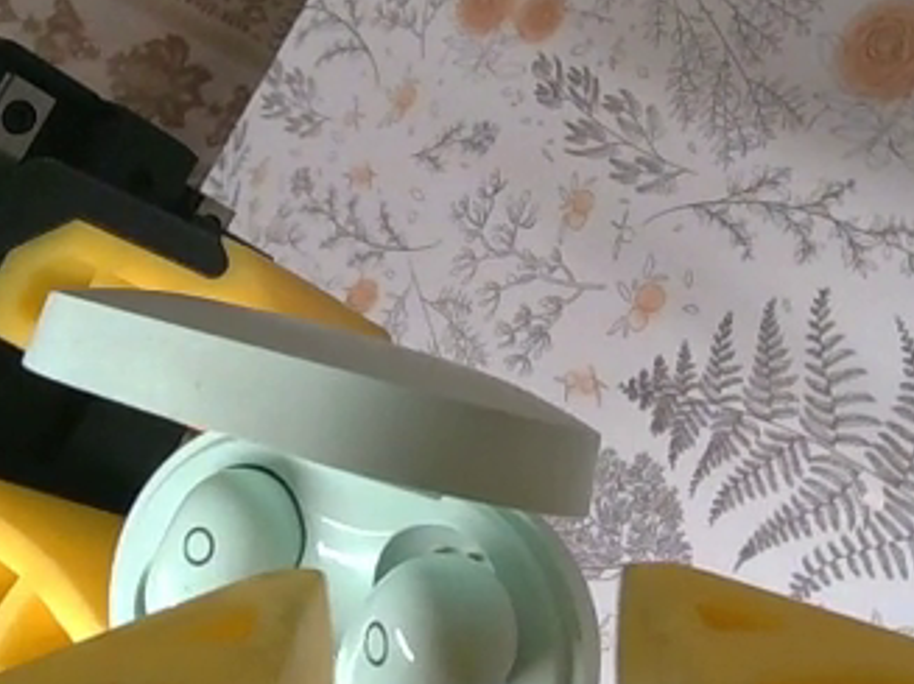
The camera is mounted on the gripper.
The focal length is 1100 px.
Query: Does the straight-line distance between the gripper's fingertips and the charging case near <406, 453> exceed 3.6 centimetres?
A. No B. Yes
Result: A. No
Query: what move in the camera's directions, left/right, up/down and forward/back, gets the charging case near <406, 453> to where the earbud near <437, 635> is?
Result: Right 0.2 centimetres, then down 2.0 centimetres, then forward 1.2 centimetres.
